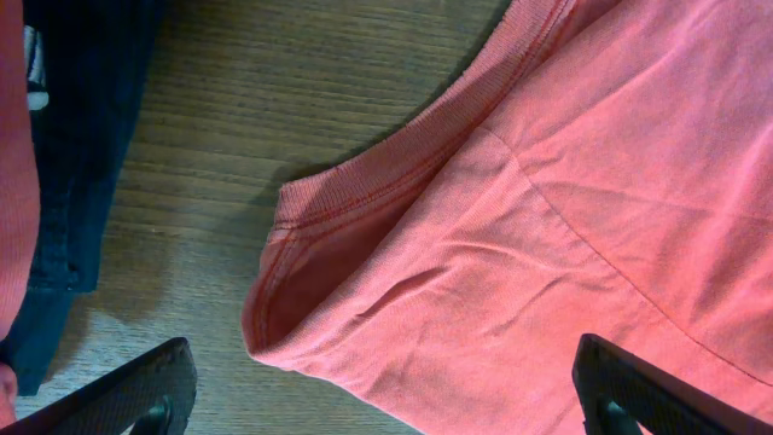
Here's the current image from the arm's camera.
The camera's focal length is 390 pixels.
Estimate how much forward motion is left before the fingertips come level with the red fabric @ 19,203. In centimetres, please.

2.2

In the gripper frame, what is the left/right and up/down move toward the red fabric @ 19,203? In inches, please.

3.7 left / 1.2 up

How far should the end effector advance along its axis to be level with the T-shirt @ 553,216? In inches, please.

3.1

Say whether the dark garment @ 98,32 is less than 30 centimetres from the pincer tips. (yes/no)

yes

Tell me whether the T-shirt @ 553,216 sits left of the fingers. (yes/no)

no

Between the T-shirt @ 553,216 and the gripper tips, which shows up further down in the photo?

the gripper tips

